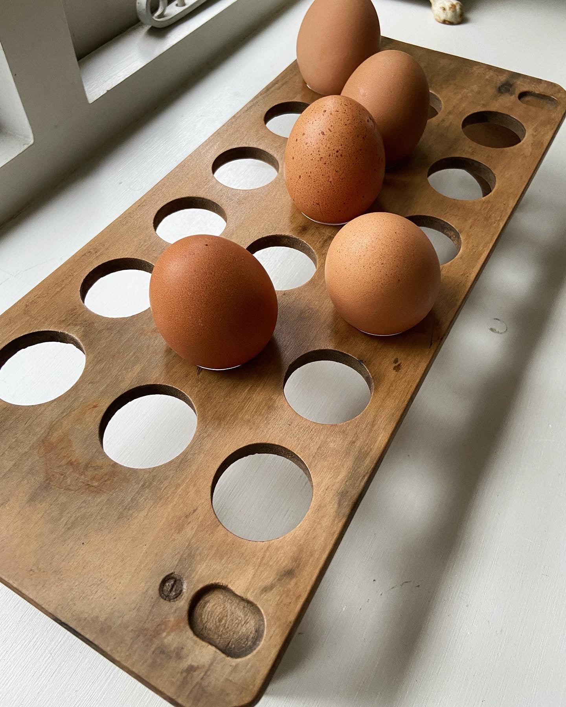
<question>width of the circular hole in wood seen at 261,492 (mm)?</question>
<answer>38 mm</answer>
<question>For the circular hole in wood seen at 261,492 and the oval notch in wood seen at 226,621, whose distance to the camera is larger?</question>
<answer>The circular hole in wood</answer>
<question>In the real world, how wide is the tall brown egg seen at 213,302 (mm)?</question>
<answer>47 mm</answer>
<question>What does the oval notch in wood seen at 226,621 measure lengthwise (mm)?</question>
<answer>24 mm</answer>
